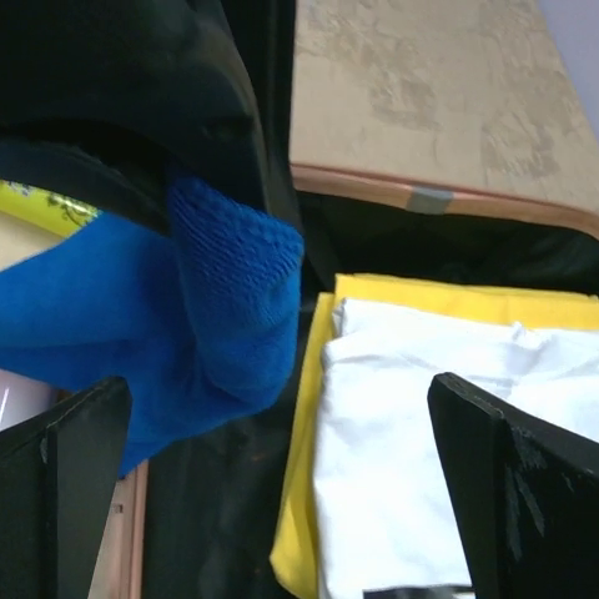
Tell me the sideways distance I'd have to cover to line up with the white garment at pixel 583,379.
Approximately 20.5 cm to the right.

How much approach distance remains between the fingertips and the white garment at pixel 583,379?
15.4 cm ahead.

